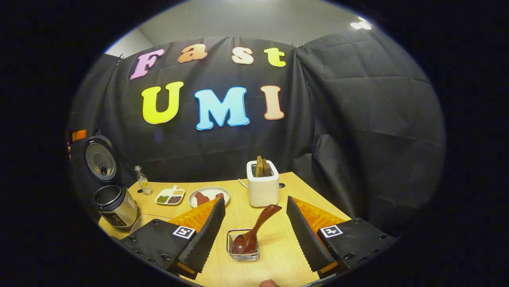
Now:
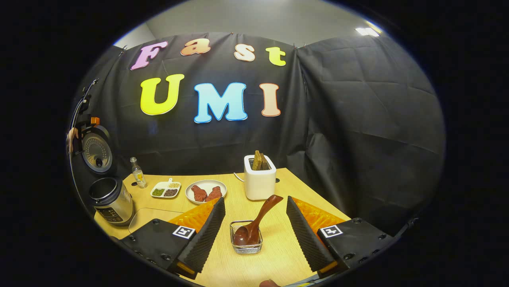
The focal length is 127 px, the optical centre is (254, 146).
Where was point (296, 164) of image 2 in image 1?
[303, 167]
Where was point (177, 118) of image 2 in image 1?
[180, 126]
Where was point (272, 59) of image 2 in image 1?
[271, 61]
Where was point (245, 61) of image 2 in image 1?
[244, 65]
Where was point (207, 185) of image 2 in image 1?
[210, 192]
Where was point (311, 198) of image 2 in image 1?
[318, 203]
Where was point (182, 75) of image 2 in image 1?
[181, 83]
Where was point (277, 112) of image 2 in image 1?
[281, 115]
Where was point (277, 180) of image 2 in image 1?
[282, 185]
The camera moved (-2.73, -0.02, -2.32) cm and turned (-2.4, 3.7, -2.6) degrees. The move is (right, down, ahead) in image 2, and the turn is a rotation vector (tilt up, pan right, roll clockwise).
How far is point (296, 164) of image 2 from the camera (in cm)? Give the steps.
Match in image 1: (303, 167)
Lens distortion: small
Corrected for the turn = (303, 167) rotated by (2.4, -3.7, 2.6) degrees = (293, 163)
Parallax in x = 293 − 296 = -3 px, too small to triangulate
Estimated depth ≈ 104.8 cm
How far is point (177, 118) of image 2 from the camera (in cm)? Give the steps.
Match in image 1: (180, 126)
Lens distortion: too large to triangulate
Estimated depth ≈ 72.2 cm
